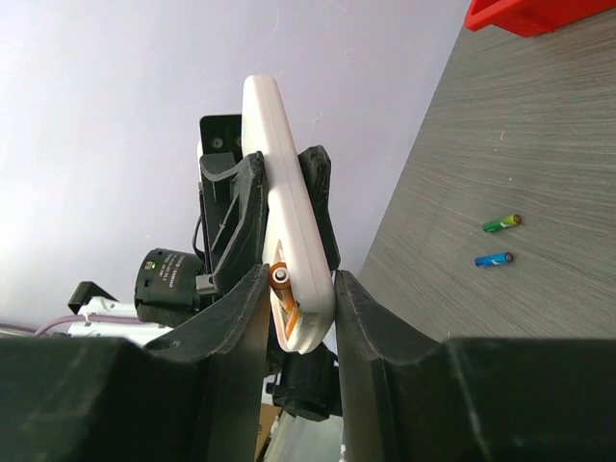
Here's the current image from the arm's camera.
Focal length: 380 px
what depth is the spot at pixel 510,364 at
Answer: 3.3 centimetres.
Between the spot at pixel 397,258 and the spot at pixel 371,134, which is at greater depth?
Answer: The spot at pixel 371,134.
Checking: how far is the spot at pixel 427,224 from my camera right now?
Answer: 53.0 centimetres.
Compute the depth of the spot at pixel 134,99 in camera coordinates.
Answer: 64.7 centimetres.
